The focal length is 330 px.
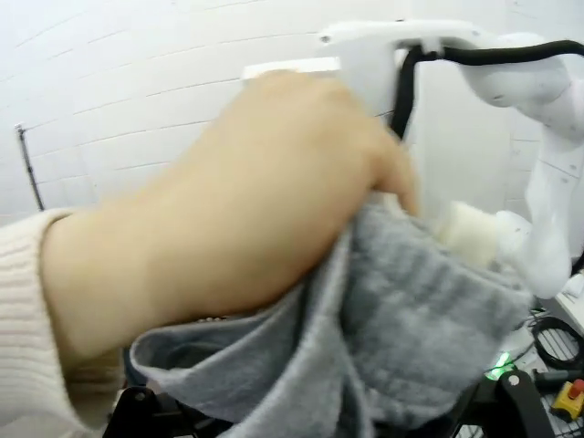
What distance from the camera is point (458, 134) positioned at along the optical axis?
5.085 feet

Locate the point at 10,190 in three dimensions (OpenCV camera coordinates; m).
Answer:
(-1.989, -0.237, 1.727)

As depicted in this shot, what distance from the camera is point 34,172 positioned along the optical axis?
167.9 centimetres

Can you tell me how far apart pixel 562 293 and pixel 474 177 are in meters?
0.941

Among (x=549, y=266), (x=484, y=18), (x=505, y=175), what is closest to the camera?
(x=549, y=266)

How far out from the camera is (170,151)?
1.663 metres

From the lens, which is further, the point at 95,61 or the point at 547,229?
the point at 95,61

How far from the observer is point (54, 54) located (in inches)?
54.38

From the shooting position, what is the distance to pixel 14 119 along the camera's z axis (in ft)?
4.972

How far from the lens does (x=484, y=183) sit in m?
1.653

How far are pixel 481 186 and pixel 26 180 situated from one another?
9.412ft

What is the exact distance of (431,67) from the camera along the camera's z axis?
55.98 inches

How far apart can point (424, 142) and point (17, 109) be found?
96.86 inches

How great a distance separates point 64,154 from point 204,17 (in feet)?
3.770

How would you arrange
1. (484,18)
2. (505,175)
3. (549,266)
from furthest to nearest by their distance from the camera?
1. (505,175)
2. (484,18)
3. (549,266)

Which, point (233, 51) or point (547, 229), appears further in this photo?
point (233, 51)

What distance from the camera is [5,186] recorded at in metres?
1.714

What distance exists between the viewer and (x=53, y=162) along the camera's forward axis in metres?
1.658

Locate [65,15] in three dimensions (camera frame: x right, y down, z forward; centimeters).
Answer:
(-128.6, -118.5, 128.6)

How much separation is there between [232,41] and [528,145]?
175.7cm

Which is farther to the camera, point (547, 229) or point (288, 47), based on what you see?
point (288, 47)

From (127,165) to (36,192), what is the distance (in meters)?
0.560

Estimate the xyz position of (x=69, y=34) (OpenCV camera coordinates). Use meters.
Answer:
(-1.253, -1.074, 1.345)
